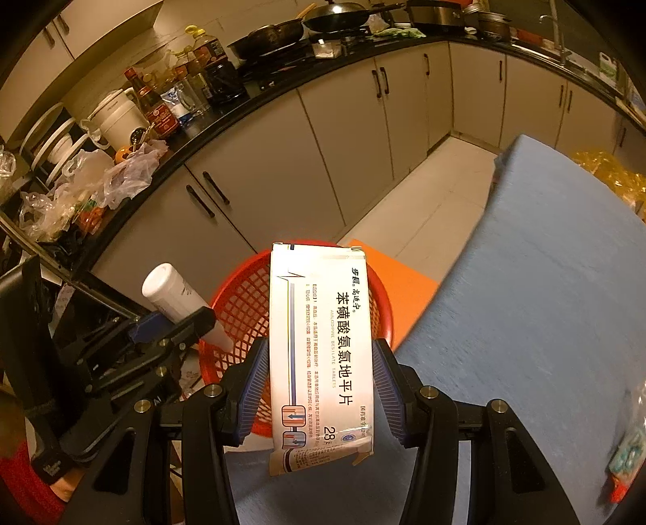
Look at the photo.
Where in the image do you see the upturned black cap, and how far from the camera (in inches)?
I don't see any upturned black cap in this image.
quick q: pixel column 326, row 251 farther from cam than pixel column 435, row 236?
no
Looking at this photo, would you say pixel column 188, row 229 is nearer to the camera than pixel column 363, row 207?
yes
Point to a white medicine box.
column 321, row 343
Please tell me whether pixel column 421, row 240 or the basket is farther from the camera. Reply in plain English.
Pixel column 421, row 240 is the more distant one.
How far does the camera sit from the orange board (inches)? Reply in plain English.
16.0 inches from the camera.
